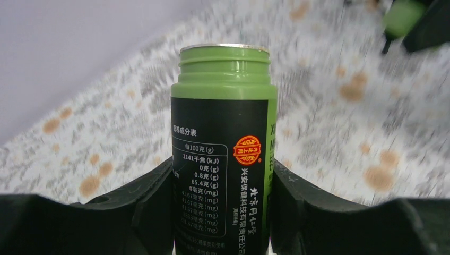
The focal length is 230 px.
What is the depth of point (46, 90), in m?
0.52
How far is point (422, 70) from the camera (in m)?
0.44
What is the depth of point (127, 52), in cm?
59.7
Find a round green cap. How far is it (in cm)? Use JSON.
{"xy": [403, 16], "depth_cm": 17.2}
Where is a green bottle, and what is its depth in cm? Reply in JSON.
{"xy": [223, 138], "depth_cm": 9.1}
